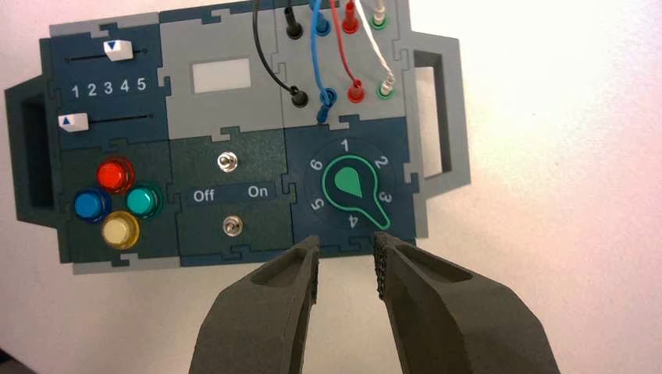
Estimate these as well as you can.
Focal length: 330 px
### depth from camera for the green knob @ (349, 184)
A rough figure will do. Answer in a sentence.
From the lens, the green knob @ (349, 184) is about 0.25 metres away.

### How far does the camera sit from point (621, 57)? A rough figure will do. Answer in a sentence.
The camera sees point (621, 57) at a depth of 0.34 metres.

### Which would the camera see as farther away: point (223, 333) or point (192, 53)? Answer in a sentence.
In this photo, of point (223, 333) and point (192, 53), the more distant one is point (192, 53).

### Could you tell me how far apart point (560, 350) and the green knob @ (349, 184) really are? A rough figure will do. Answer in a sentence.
Measured point to point, point (560, 350) and the green knob @ (349, 184) are 0.30 metres apart.

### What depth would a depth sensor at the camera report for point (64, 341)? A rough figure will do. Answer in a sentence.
In camera coordinates, point (64, 341) has a depth of 0.38 metres.

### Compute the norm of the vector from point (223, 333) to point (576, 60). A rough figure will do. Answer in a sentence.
The Euclidean distance from point (223, 333) to point (576, 60) measures 0.42 metres.

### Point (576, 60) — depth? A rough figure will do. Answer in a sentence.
Along the camera's viewing axis, point (576, 60) is 0.34 metres out.

